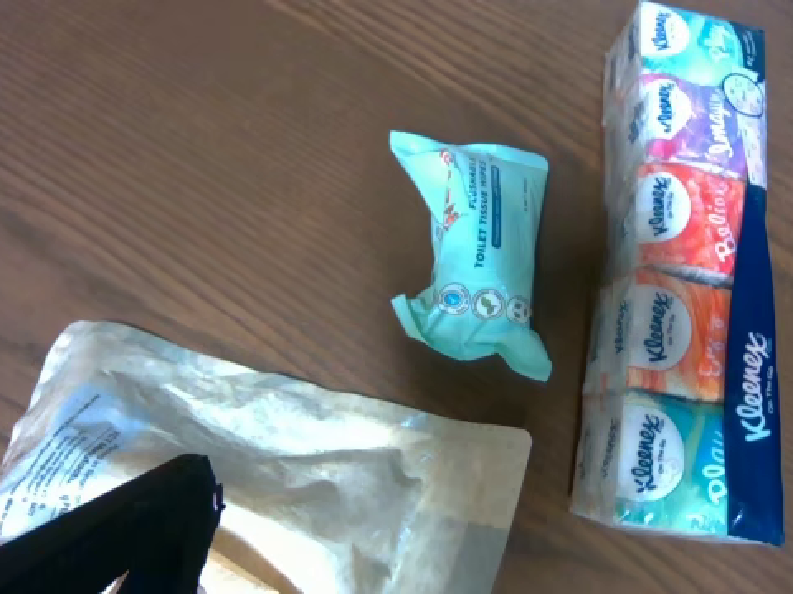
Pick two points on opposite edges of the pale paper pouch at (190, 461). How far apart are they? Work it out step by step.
Physical size ≈ 21.1 cm
Endpoints: (12, 438), (516, 505)
Size in pixels = √((516 − 12)² + (505 − 438)²) = 508 px
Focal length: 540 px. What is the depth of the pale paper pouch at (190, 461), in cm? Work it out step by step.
Distance = focal length × physical size ÷ size in pixels = 540 × 21.1 ÷ 508 = 22.4 cm
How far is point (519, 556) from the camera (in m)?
0.24
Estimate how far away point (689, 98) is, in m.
0.26
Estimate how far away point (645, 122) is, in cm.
26.0
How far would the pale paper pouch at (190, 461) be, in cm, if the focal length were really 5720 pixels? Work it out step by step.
Distance = focal length × physical size ÷ size in pixels = 5720 × 21.1 ÷ 508 = 237.6 cm
